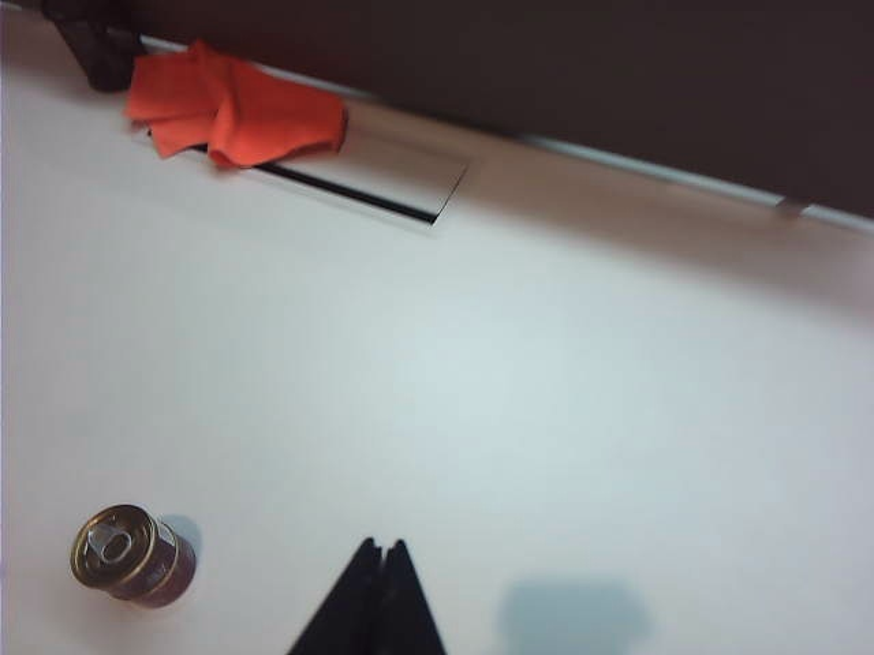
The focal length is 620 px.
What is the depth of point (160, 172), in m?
0.699
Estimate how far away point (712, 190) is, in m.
0.631
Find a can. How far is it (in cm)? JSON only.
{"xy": [129, 556], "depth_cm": 39.9}
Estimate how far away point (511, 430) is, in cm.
50.6
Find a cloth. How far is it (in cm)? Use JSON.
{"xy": [195, 96], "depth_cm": 74.9}
